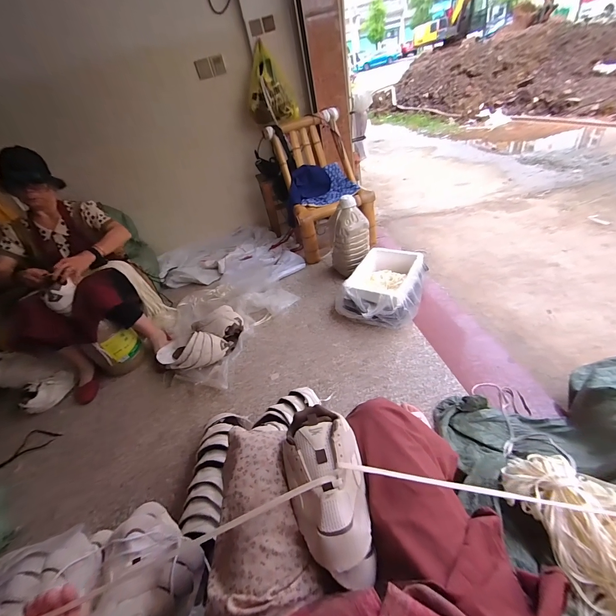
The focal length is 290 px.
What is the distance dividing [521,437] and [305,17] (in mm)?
2263

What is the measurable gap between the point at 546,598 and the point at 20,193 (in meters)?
1.86

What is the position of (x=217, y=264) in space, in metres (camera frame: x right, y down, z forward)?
(-0.558, -0.267, 1.795)

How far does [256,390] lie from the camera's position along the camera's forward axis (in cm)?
112.2

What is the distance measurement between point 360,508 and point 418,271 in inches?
41.80

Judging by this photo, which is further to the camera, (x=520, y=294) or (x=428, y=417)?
(x=520, y=294)

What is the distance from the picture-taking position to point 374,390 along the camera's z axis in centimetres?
102.6

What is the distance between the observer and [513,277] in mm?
1483

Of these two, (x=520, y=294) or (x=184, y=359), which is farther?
(x=520, y=294)

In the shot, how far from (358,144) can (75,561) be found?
7.832 feet

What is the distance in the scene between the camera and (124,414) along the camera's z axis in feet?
3.77

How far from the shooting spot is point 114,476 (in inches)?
38.05

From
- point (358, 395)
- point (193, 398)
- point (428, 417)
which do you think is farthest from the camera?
point (193, 398)

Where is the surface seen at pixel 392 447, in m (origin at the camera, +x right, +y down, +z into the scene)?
(0.134, 0.223, 0.463)

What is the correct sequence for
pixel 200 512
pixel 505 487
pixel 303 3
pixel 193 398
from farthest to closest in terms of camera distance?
1. pixel 303 3
2. pixel 193 398
3. pixel 200 512
4. pixel 505 487

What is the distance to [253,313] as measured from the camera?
1488 millimetres

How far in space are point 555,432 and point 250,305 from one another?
1.20 m

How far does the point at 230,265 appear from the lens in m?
1.81

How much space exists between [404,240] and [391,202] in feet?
2.28

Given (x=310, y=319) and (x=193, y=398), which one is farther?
(x=310, y=319)

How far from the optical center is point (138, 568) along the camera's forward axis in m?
0.52

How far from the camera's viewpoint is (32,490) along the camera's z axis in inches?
38.36

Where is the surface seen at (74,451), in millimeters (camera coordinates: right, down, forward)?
(-863, 529, 1071)
